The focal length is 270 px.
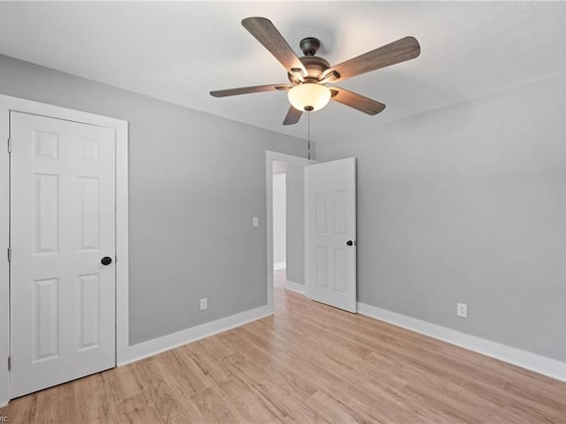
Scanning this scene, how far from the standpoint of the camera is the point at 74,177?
7.08 feet

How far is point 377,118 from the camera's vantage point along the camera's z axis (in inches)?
122

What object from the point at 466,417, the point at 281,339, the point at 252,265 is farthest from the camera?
the point at 252,265

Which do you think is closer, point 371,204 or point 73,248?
point 73,248

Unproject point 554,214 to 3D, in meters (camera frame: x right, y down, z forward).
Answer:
(2.17, 0.02, 2.09)

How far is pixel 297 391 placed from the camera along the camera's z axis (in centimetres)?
198

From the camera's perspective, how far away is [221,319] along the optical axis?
2996 millimetres

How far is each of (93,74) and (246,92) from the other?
4.56 ft

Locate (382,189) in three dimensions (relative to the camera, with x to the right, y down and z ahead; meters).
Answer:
(1.21, -0.28, 3.25)

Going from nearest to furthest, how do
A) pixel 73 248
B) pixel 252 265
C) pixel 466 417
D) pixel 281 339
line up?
pixel 466 417
pixel 73 248
pixel 281 339
pixel 252 265

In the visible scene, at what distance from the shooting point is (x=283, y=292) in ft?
14.4

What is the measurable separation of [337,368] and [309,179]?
96.6 inches

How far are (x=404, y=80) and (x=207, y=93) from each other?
1706mm

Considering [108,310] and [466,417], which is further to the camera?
[108,310]

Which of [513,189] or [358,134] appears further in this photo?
[358,134]

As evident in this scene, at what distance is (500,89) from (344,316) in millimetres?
2836

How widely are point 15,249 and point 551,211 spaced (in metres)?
4.03

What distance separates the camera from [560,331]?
2066 mm

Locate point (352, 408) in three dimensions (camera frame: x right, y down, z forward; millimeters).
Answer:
(470, 1319, 1800)

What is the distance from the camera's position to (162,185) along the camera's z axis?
2.62 meters

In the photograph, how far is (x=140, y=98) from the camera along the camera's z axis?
2.52m

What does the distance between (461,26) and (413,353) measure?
257 centimetres

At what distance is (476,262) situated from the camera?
2.50 meters
